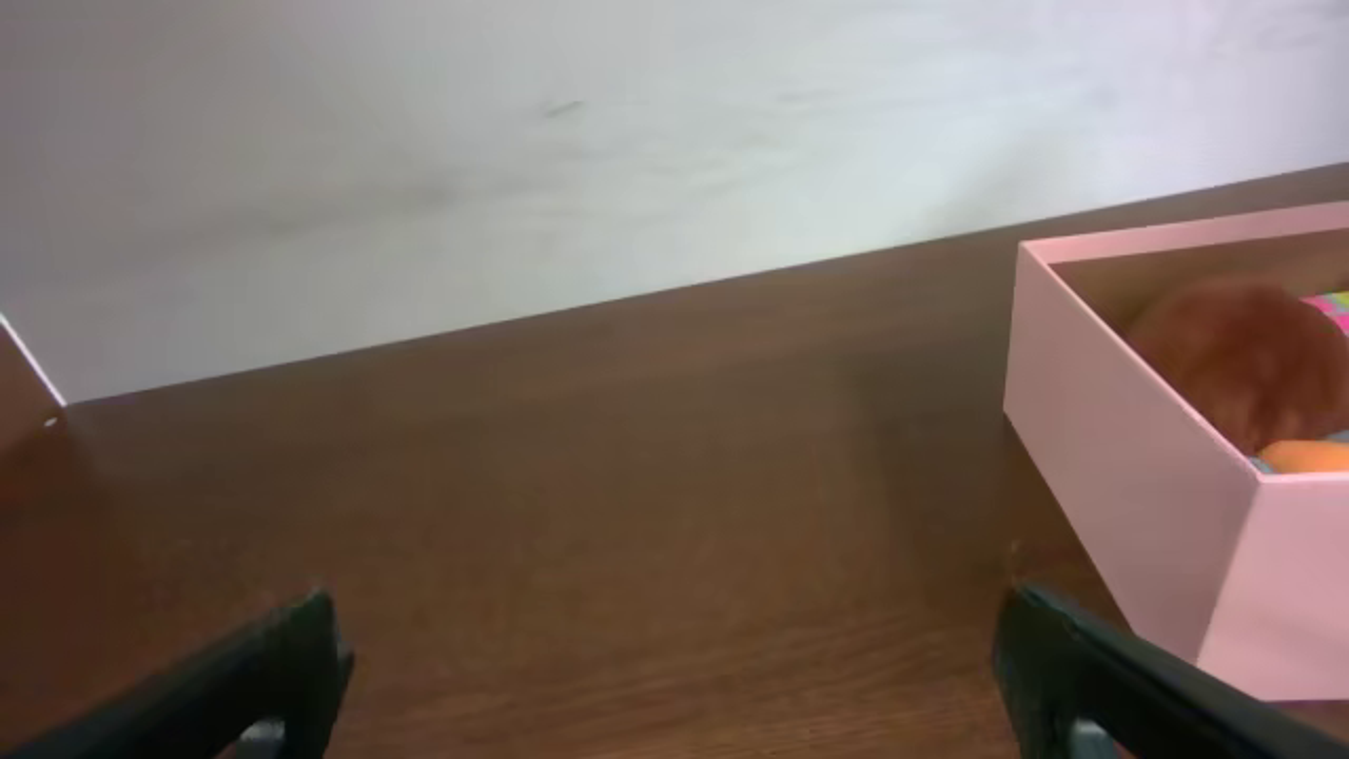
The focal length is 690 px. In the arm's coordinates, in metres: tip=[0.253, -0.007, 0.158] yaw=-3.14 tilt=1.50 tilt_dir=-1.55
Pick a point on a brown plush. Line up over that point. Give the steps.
Brown plush: pixel (1248, 351)
Spot straight below the gripper: below the image
Gap right in the image ≈ 0.230 m
Gap up in the image ≈ 0.191 m
Image right, in the arm's axes = (cos(yaw), sin(yaw)) = (cos(-3.14), sin(-3.14)) = (-1.000, -0.002)
Image up, in the arm's axes = (-sin(yaw), cos(yaw)) = (0.002, -1.000)
Move = gap right × image right + gap up × image up = 0.230 × (-1.000, -0.002) + 0.191 × (0.002, -1.000) = (-0.230, -0.191) m
Target = tip + move = (0.253, -0.007) + (-0.230, -0.191) = (0.023, -0.198) m
Length of the move = √((-0.230)² + (-0.191)²) = 0.299 m
Already lined up (within 0.02 m)? 0.299 ≥ 0.02, so no
